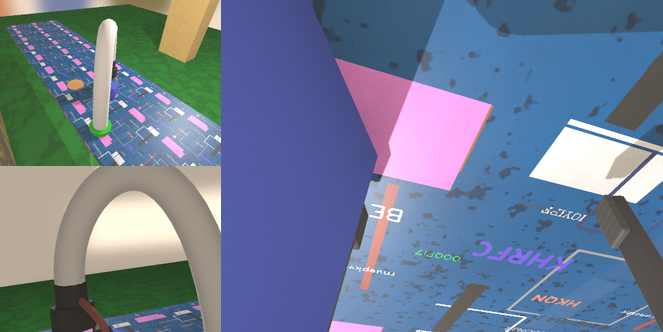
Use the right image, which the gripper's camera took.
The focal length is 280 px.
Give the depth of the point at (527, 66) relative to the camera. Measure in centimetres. The point at (527, 66) sits about 7.4 cm away.
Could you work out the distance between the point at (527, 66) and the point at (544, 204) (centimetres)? Roughly 5.9 cm.
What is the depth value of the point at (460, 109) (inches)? About 3.3 in from the camera.
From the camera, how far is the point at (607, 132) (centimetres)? Depth: 8.8 cm.
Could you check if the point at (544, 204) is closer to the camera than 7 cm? No.
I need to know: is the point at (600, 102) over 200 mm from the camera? No.
